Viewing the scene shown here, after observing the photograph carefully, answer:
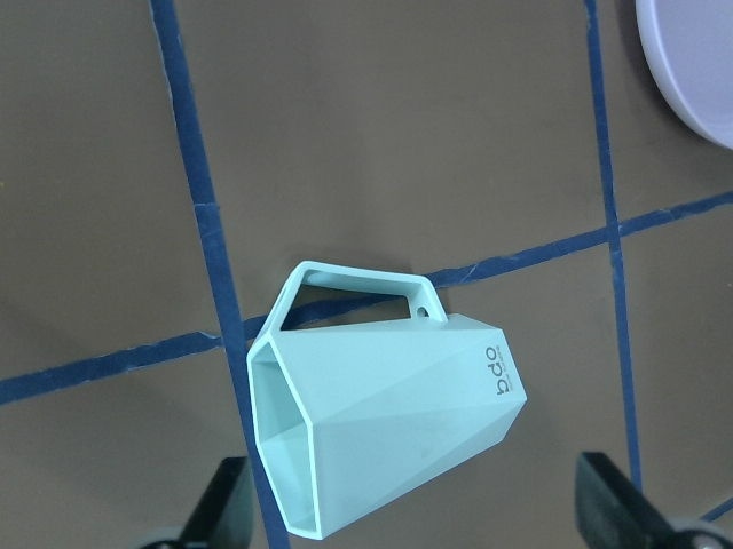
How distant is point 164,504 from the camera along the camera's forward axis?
9.31 inches

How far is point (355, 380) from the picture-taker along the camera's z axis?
200 mm

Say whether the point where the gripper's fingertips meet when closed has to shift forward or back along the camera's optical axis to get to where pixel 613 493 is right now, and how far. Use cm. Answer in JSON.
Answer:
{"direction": "back", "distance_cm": 3.8}

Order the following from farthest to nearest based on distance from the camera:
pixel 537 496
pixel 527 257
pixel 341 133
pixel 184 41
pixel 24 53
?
pixel 537 496 > pixel 527 257 > pixel 341 133 > pixel 184 41 > pixel 24 53

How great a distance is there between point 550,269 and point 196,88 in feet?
0.713

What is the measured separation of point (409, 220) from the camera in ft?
0.905

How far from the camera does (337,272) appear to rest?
0.243 metres

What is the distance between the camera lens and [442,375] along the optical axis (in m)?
0.217

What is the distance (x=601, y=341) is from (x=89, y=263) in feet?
0.969

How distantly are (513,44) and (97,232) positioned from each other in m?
0.233

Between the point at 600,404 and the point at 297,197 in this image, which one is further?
the point at 600,404

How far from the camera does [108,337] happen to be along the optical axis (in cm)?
22.2

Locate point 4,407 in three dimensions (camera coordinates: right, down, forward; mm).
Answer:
(-144, 52, 208)

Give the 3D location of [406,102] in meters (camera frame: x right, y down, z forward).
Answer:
(0.018, -0.088, 0.269)

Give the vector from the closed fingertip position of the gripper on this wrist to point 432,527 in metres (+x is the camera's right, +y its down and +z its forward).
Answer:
(0.023, 0.084, 0.138)

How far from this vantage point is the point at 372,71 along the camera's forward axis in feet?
0.854

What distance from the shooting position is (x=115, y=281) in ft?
0.725

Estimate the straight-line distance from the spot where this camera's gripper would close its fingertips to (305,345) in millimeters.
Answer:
65

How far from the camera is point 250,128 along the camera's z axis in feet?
0.782

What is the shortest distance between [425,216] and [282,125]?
0.285 feet

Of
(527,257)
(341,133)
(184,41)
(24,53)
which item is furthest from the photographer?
(527,257)

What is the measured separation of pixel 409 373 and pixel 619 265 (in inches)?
7.89

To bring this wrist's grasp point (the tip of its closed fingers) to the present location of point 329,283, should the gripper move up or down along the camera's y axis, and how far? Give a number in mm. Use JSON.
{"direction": "up", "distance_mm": 54}

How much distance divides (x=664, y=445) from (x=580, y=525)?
0.284 m

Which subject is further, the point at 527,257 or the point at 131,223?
the point at 527,257

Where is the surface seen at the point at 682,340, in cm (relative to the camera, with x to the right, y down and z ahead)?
(22.0, 4.5, 37.4)

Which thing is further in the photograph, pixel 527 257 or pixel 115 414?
pixel 527 257
